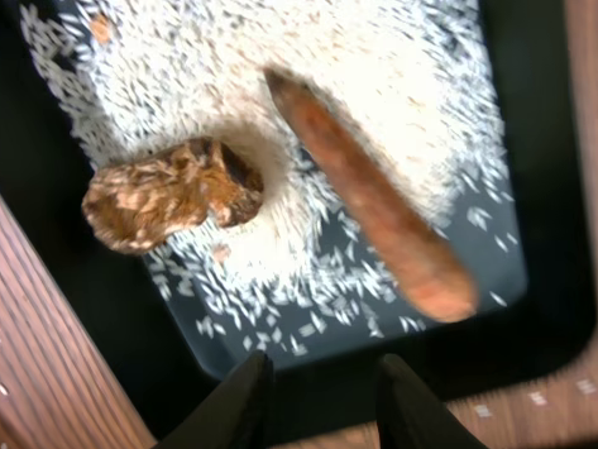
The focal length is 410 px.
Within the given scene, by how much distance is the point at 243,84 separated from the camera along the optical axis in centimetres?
16.1

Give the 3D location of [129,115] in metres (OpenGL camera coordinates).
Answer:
(-0.068, 0.044, -0.169)

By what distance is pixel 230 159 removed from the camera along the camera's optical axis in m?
0.155

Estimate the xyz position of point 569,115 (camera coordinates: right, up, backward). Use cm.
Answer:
(9.0, 3.6, -12.9)

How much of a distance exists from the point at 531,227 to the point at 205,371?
0.554ft

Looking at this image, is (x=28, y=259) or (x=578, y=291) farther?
(x=28, y=259)

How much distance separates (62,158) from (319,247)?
0.363ft

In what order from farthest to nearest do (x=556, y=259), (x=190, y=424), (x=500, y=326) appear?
(x=500, y=326)
(x=556, y=259)
(x=190, y=424)

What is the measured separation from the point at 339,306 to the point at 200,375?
0.080 metres

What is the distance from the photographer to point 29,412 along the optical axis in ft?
0.758

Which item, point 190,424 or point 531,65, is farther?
point 531,65

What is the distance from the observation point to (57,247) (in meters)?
0.156

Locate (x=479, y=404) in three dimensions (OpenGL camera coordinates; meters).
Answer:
(0.098, -0.097, -0.214)

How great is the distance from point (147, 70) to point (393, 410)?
14.9cm

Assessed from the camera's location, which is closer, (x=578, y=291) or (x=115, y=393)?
(x=578, y=291)

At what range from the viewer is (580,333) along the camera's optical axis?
0.153 m

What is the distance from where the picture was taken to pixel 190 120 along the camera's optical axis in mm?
168

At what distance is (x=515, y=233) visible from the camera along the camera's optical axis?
175 millimetres

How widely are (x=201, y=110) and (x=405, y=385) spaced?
0.433 feet

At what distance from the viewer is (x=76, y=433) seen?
9.24 inches

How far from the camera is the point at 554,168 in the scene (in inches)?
5.64

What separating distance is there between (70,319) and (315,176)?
0.142 metres

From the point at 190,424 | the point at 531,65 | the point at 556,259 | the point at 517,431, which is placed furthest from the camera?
the point at 517,431
